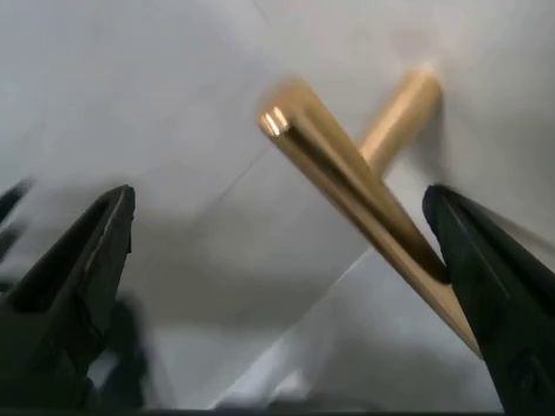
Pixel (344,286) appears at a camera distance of 90 cm.
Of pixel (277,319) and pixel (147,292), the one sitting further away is pixel (277,319).
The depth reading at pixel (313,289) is 87 cm.
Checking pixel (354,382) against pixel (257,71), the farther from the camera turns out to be pixel (354,382).
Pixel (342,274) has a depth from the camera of 88 cm.
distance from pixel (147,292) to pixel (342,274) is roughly 43 cm
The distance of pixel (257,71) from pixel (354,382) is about 62 cm.
